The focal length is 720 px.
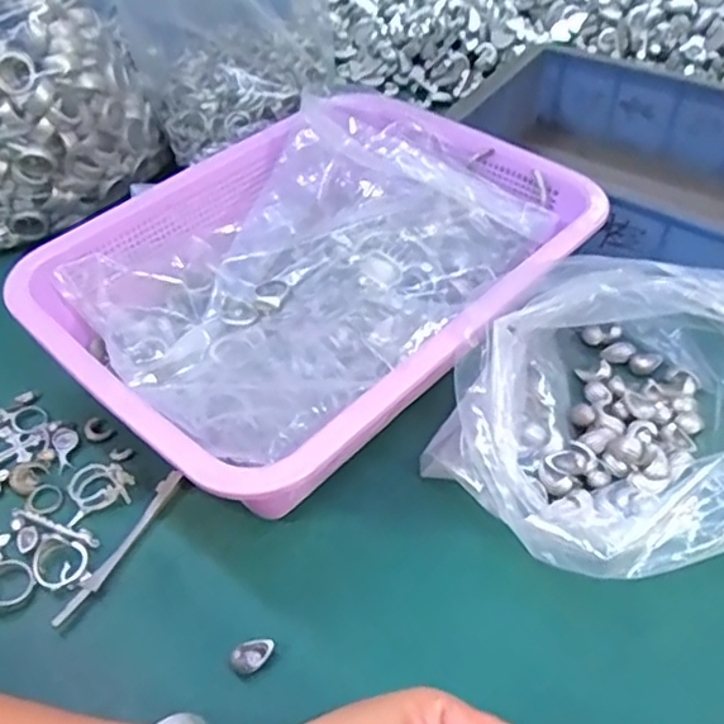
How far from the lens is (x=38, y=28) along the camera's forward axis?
0.458m

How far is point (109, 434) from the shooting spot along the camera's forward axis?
1.349ft

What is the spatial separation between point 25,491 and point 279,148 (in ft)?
0.886

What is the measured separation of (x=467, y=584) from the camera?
359mm

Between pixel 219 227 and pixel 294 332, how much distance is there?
0.106 meters

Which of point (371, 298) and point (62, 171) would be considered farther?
point (62, 171)

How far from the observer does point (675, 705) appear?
0.318m

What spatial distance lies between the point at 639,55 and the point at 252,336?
0.449 m

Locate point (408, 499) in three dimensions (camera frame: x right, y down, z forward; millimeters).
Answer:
(25, 74, 387)

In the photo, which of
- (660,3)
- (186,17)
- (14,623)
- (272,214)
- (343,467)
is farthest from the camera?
(660,3)

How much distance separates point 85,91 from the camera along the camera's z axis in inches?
18.96

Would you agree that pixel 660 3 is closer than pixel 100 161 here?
No

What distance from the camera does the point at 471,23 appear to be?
2.243 feet

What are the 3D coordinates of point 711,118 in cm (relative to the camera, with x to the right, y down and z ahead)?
(26.0, -18.1, 54.9)

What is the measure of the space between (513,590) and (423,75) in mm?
511

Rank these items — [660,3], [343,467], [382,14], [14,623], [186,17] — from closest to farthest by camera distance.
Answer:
[14,623]
[343,467]
[186,17]
[660,3]
[382,14]

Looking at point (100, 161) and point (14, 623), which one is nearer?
point (14, 623)

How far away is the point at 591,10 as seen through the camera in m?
0.658

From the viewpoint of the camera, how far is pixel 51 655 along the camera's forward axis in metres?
0.328

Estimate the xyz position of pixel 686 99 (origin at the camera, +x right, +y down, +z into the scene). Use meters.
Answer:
(0.243, -0.197, 0.553)

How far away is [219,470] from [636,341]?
27.6 centimetres

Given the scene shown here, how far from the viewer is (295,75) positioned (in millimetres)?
554

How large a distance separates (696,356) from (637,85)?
0.814ft
